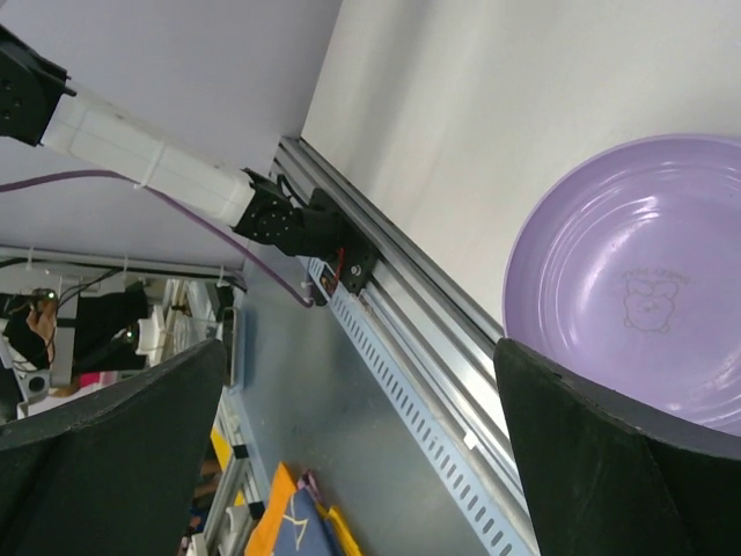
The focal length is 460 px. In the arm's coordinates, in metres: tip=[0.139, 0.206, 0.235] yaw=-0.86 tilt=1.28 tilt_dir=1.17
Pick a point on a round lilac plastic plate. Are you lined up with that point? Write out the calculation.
Round lilac plastic plate: at (623, 280)
Spot straight below the gripper: (665, 350)
Offset right in the picture: about -0.021 m
Offset up in the picture: about 0.047 m
Picture right, in the arm's axes = (cos(yaw), sin(yaw)) = (cos(-0.86), sin(-0.86)) = (0.652, -0.758)
Picture up, in the arm's axes = (-sin(yaw), cos(yaw)) = (0.758, 0.652)
Move = offset right * picture right + offset up * picture up = -0.021 * (0.652, -0.758) + 0.047 * (0.758, 0.652) = (0.022, 0.047) m
Target = tip + move = (0.139, 0.206) + (0.022, 0.047) = (0.161, 0.253) m
Length of the move = sqrt(0.022^2 + 0.047^2) = 0.052 m
Lined up (within 0.02 m)? 0.052 >= 0.02, so no
